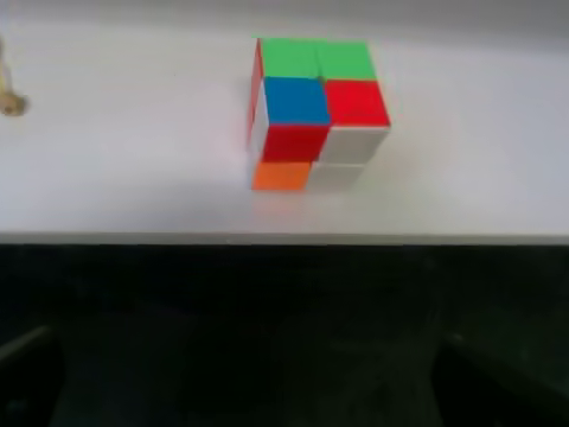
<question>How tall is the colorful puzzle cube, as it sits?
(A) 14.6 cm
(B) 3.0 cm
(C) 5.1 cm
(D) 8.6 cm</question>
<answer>C</answer>
